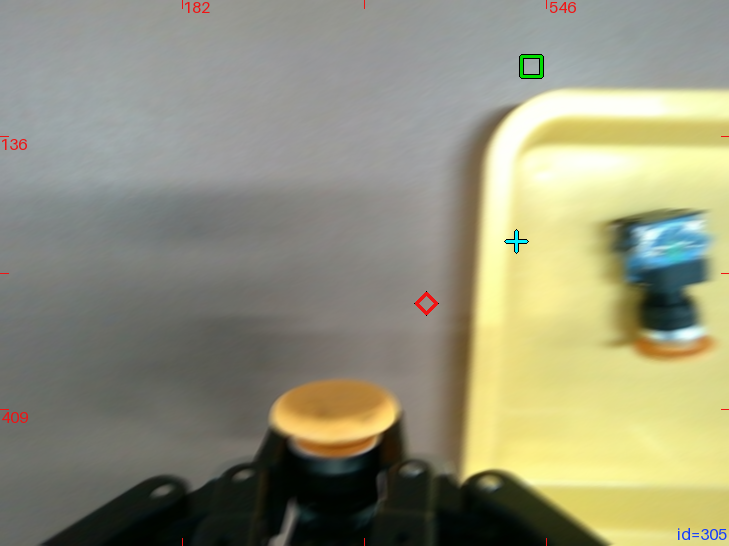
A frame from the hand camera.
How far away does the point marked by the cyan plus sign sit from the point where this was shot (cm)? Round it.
25 centimeters
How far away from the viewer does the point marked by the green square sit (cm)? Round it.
23 centimeters
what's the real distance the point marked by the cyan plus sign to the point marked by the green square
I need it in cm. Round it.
9 centimeters
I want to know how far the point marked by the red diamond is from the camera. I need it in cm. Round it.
26 centimeters
